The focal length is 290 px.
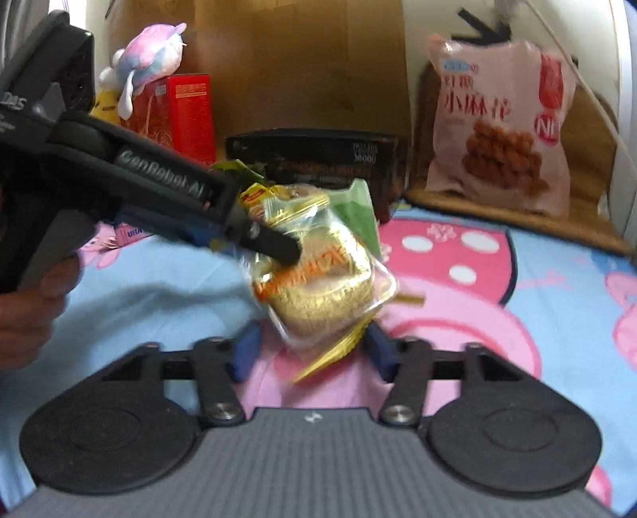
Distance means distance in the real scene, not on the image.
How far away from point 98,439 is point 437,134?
0.45m

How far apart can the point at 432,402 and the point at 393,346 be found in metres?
0.05

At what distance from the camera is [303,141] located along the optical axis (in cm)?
29.6

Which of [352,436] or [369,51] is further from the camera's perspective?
[369,51]

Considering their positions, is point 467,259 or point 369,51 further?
point 369,51

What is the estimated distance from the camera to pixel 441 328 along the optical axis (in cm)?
16.4

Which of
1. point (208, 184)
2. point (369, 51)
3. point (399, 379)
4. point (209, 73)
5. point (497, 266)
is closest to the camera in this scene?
point (399, 379)

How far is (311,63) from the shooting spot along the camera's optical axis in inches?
16.52

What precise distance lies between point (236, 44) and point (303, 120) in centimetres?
21.0

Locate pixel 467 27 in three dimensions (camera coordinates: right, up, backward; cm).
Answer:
(24.6, 35.7, -31.2)

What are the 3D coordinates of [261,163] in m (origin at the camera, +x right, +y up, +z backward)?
(-0.057, 0.105, -0.328)

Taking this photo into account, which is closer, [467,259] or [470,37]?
[467,259]

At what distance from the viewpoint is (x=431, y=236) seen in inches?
10.59

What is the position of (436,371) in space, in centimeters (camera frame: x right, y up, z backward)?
(4.1, -3.8, -8.5)

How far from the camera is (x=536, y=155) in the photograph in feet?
0.91

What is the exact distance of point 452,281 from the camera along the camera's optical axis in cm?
20.5

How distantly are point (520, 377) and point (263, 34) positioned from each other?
22.57 inches

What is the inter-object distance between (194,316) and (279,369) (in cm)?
7.3

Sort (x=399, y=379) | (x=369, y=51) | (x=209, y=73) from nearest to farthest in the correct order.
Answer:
(x=399, y=379)
(x=369, y=51)
(x=209, y=73)

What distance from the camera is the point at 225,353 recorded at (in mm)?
86

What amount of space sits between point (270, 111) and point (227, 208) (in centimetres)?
46.1

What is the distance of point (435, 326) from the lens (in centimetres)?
16.6

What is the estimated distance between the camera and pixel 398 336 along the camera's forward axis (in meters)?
0.16
